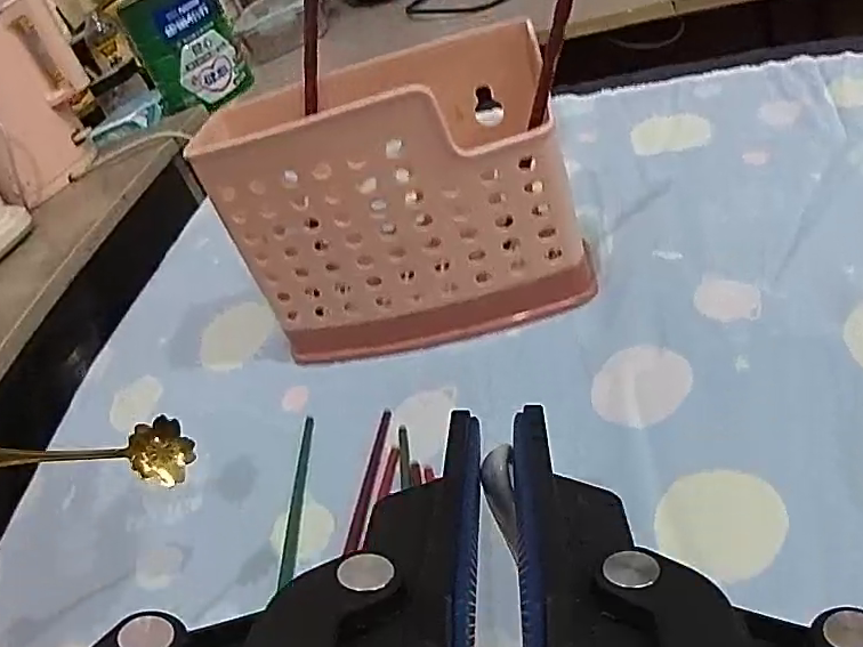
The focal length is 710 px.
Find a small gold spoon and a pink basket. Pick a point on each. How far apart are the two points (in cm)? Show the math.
Small gold spoon: pixel (161, 457), depth ≈ 25.3 cm
Pink basket: pixel (395, 219), depth ≈ 35.1 cm
Gap in the image plane ≈ 12.9 cm
Depth gap = 35.1 - 25.3 = 9.8 cm
Distance = √(gap in the image plane² + depth gap²) = √(12.9² + 9.8²) = 16.2 cm
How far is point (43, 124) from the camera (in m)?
0.741
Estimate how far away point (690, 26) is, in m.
0.759
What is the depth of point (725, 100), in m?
0.518
